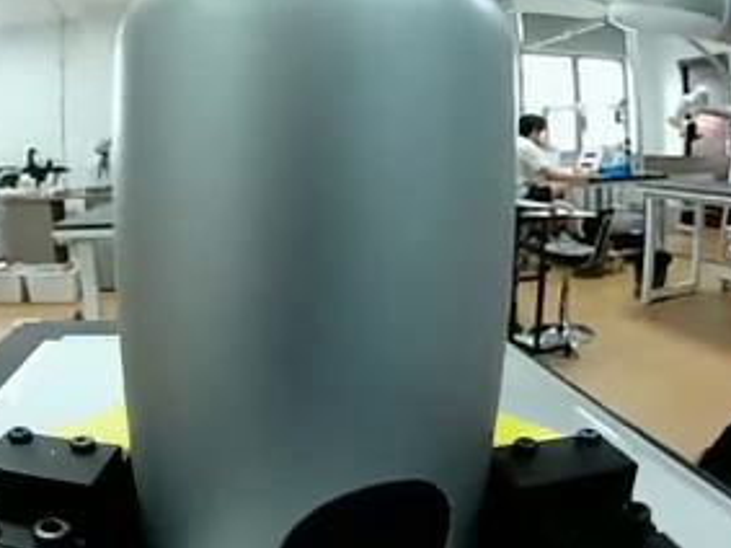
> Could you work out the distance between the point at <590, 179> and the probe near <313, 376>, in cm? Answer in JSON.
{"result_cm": 416.3}
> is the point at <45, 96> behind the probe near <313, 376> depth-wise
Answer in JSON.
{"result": true}
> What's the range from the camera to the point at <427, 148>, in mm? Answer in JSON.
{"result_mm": 62}
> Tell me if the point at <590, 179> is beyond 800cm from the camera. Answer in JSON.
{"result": false}
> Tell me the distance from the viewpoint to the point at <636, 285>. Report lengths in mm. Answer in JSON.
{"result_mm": 3500}
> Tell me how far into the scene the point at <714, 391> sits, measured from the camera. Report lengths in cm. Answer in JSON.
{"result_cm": 195.9}
